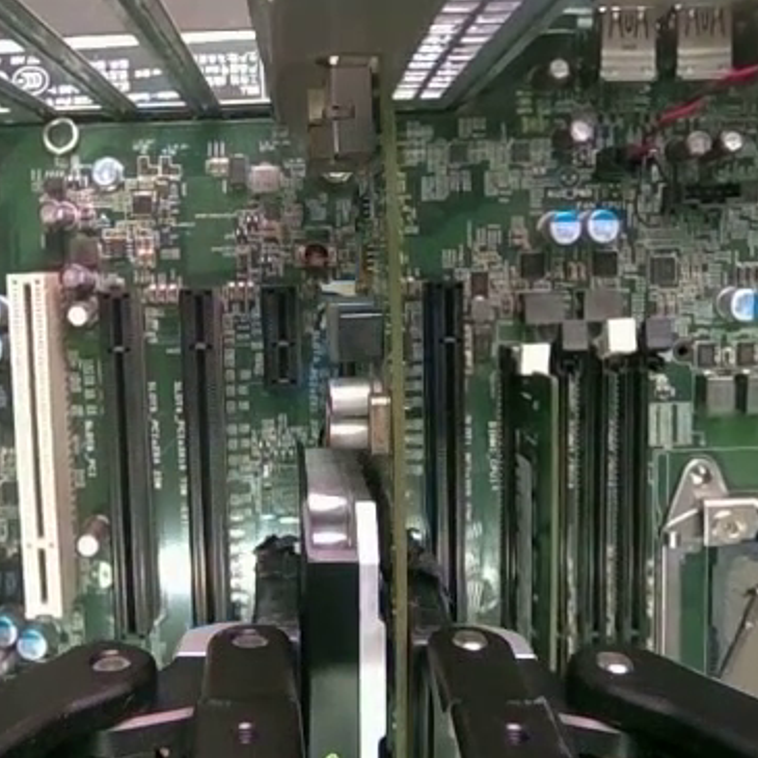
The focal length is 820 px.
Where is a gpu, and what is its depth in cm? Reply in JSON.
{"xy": [343, 646], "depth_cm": 12.0}
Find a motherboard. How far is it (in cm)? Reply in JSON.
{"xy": [225, 231], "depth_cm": 20.9}
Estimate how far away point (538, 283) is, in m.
0.210
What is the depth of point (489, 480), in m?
0.212
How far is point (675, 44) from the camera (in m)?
0.189
